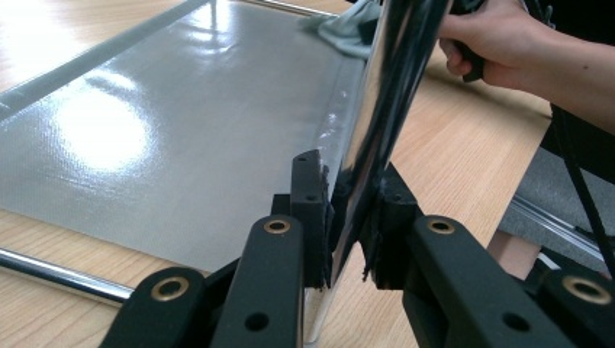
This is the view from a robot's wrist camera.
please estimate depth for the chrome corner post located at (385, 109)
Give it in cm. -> approximately 7.1 cm
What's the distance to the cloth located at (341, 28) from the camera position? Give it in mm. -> approximately 409 mm
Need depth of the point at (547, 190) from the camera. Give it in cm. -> approximately 134.1 cm
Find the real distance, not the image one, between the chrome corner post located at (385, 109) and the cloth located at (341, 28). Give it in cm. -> approximately 38.2 cm
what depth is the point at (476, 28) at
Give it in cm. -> approximately 31.5 cm
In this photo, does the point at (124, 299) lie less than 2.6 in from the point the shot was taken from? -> no
